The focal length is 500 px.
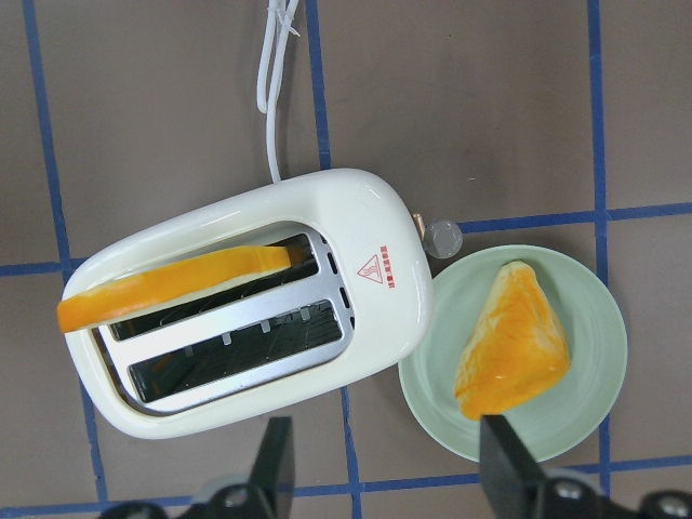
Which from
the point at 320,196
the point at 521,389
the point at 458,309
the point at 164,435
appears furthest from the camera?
the point at 458,309

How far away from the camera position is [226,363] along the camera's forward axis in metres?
0.33

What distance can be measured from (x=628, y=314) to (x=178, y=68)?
0.46 meters

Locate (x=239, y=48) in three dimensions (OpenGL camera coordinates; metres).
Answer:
(-0.093, 0.181, -0.431)

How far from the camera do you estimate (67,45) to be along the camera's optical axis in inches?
17.03

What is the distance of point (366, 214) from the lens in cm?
28.6

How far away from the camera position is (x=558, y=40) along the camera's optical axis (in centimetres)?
42.6

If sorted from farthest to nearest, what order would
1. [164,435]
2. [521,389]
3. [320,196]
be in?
[521,389] → [164,435] → [320,196]

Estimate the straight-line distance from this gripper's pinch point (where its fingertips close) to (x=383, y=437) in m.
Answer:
0.34

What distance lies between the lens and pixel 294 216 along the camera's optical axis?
0.28 metres

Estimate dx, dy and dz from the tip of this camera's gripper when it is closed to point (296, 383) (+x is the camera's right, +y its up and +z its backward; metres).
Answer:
(-0.043, -0.016, -0.141)

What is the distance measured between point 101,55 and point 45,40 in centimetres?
5.0

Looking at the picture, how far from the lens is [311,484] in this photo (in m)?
0.48

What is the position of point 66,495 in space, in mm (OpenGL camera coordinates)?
(-277, -233, -492)

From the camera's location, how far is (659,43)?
0.42 m

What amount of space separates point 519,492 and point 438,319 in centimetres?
33.8

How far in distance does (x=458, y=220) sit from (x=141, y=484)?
0.40 m

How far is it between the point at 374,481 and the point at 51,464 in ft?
1.03

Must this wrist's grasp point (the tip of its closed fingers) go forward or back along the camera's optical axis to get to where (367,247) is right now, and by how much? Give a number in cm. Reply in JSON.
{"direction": "forward", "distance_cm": 12.8}

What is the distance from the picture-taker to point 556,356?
0.41 metres

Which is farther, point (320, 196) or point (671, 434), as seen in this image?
point (671, 434)

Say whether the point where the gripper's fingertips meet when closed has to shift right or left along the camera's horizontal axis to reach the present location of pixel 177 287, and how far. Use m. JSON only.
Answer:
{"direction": "left", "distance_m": 0.086}

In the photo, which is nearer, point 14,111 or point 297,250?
point 297,250

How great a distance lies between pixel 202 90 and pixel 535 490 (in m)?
0.41

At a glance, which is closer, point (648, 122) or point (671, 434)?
point (648, 122)

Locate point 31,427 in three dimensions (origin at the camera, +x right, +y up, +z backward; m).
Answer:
(-0.306, -0.163, -0.484)

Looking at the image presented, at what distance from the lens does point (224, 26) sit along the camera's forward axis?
0.43 meters
